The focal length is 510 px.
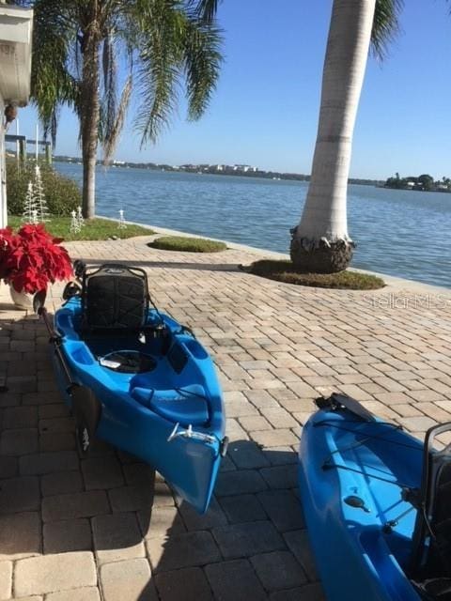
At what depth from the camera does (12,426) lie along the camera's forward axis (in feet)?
11.5

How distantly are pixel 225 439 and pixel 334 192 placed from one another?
733 cm

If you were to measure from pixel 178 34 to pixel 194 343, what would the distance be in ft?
36.4

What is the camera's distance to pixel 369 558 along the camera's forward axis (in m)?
1.87

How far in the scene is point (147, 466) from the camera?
125 inches

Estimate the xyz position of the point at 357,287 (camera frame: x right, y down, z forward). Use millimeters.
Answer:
(2366, -227, 9102)

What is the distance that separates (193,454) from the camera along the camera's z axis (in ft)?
7.84

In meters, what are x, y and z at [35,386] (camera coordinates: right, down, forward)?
(-1.55, 0.70, 4.14)

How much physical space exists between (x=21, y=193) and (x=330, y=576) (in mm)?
15760

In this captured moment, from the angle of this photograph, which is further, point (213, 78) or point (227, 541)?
point (213, 78)

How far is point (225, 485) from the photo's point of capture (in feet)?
10.0

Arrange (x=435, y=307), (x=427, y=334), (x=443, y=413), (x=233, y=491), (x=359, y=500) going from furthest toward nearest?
(x=435, y=307)
(x=427, y=334)
(x=443, y=413)
(x=233, y=491)
(x=359, y=500)

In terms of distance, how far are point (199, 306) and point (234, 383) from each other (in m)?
2.70

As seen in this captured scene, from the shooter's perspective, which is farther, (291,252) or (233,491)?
(291,252)

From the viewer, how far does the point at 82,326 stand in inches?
164

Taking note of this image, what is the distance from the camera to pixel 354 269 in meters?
12.2

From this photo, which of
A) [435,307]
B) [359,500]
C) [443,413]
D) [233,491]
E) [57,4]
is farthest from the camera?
[57,4]

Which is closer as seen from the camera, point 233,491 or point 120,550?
point 120,550

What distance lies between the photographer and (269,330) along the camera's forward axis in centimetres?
632

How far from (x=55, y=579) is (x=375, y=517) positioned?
1.43 m

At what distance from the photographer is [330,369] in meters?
5.11

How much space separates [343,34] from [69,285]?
6506 mm

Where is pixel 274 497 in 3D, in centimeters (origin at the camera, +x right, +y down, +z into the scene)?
(29, 116, 299)
